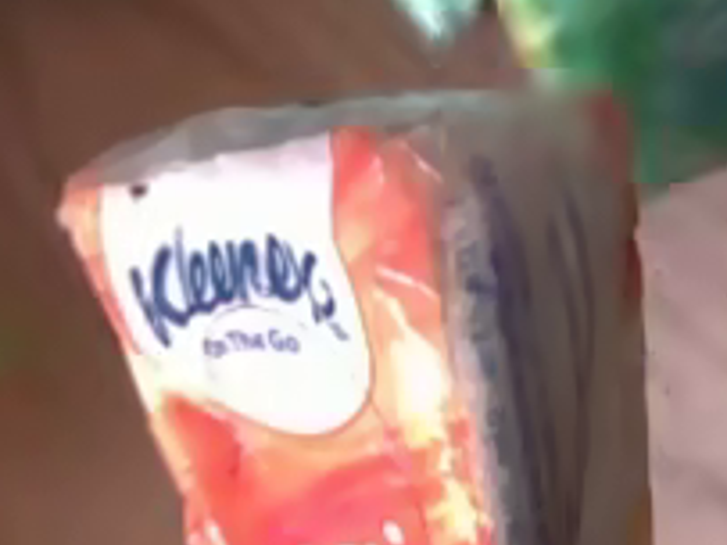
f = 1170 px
Where along the depth axis is the point at 496,510, counting from the camera? Reply in plain English.

Seen from the camera, the point at 496,510 lies at a depth of 8.8 centimetres.

How distant is the point at 248,435 from the point at 48,363? Reply in plain English.

The straight-line distance between the point at 48,363 and the point at 248,435 is 19.0 centimetres.

farther from camera: the point at 48,363 or the point at 395,170? Reply in plain English.

For the point at 48,363 versus the point at 395,170, the deeper object is the point at 48,363.

Of the two, the point at 248,435 and the point at 424,277, which is closest to the camera? Reply in plain English.

Of the point at 248,435 and the point at 424,277, the camera is closer to the point at 424,277.

Depth estimate for the point at 356,181, please. Reply in plain English.

The point at 356,181 has a depth from the camera of 9.6 centimetres.

Please tell me the depth of the point at 288,145 as seen from the camera. Reply in plain English.

In this image, the depth of the point at 288,145 is roughly 10.3 centimetres.

